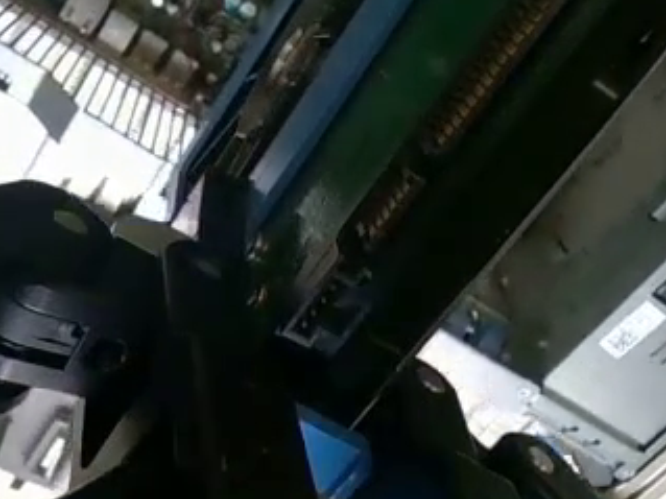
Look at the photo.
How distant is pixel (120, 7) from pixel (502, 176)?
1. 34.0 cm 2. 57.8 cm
1
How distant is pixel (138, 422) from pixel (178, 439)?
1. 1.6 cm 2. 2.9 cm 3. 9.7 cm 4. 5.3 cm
1
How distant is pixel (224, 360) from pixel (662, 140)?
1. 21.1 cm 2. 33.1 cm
2
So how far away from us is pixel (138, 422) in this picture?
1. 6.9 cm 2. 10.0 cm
2
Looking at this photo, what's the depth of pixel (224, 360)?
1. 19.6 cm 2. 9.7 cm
2
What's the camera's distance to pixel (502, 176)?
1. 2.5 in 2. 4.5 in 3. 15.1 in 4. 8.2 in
2
